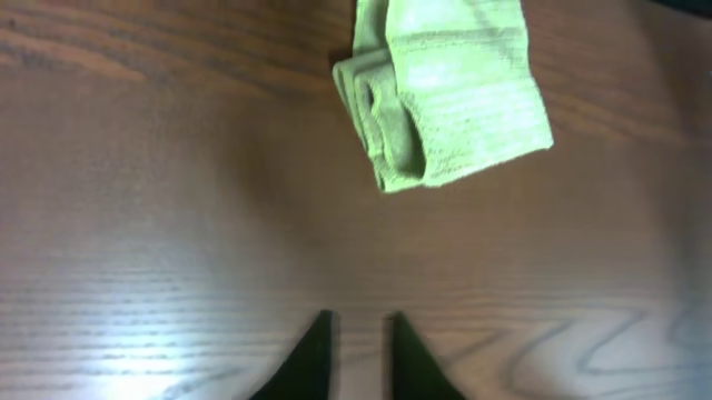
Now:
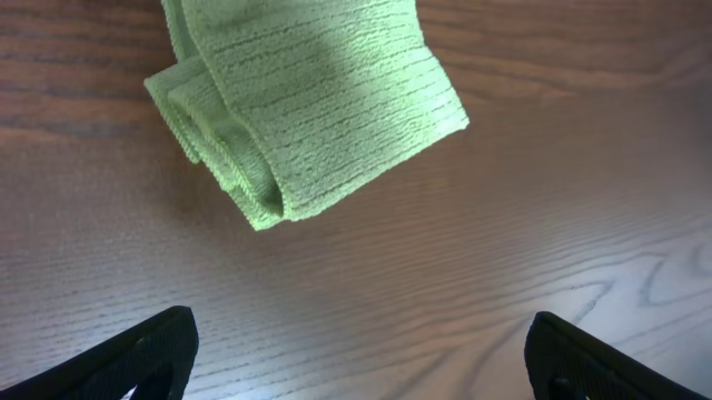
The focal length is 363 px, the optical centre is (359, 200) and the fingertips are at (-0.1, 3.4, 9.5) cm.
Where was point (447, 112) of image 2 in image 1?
[540, 132]
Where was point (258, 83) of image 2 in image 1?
[422, 81]
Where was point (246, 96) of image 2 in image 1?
[413, 88]
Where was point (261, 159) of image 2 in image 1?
[408, 136]
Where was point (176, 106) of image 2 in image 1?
[361, 85]
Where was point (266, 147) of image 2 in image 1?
[420, 126]
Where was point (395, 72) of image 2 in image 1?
[511, 92]
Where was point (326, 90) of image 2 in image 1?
[463, 96]
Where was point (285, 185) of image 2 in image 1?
[429, 155]
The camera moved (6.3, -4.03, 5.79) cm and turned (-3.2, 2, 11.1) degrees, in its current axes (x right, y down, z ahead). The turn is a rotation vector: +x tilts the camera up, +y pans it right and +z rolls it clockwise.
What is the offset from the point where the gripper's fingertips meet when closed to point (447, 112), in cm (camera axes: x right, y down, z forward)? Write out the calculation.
Same point in image 1: (540, 132)
Lens distortion: small
Corrected for the turn = (540, 132) rotated by (3.2, -2, -11.1) degrees = (509, 80)
Parallax in x = 509 - 447 = 62 px
Pixels from centre = 509 - 359 = 150 px
Depth = (focal length × move right - pixels from centre × move ahead) / parallax = (363 × 6.3 - 150 × 5.79) / 62 = (2286.9 - 868.5) / 62 = 1418.4 / 62 = 22.9 cm
Right of the camera = (x - centre x) × depth / focal length = (447 - 359) × 22.9 / 363 = 5.6 cm
Down from the camera = (y - centre y) × depth / focal length = (112 - 200) × 22.9 / 363 = -5.6 cm
From the fingertips = (right, down, depth) - fingertips = (5.6, -5.6, 22.9) - (-0.1, 3.4, 9.5) = (5.7, -9.0, 13.4) cm
Is that point where the fingertips would close? no
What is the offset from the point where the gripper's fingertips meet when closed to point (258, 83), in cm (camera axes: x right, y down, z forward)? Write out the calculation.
Same point in image 1: (422, 81)
Lens distortion: small
Corrected for the turn = (422, 81) rotated by (3.2, -2, -11.1) degrees = (384, 50)
Parallax in x = 384 - 258 = 126 px
Pixels from centre = 384 - 359 = 25 px
Depth = (focal length × move right - pixels from centre × move ahead) / parallax = (363 × 6.3 - 25 × 5.79) / 126 = (2286.9 - 144.75) / 126 = 2142.15 / 126 = 17.0 cm
Right of the camera = (x - centre x) × depth / focal length = (258 - 359) × 17.0 / 363 = -4.7 cm
Down from the camera = (y - centre y) × depth / focal length = (83 - 200) × 17.0 / 363 = -5.5 cm
From the fingertips = (right, down, depth) - fingertips = (-4.7, -5.5, 17.0) - (-0.1, 3.4, 9.5) = (-4.6, -8.9, 7.5) cm
Is that point where the fingertips would close? no
